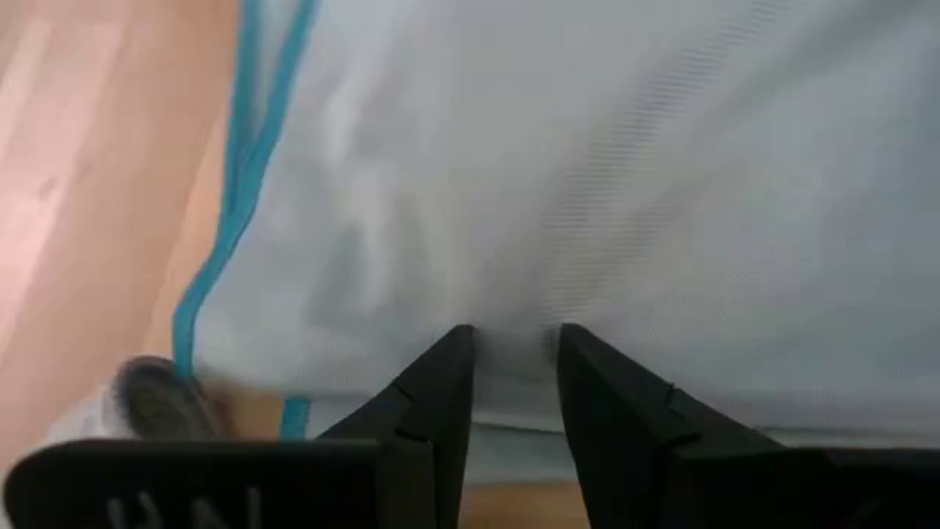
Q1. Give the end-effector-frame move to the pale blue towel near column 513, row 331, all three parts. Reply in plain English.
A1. 0.0 centimeters to the left, 0.1 centimeters up and 0.9 centimeters forward from the fingertips.

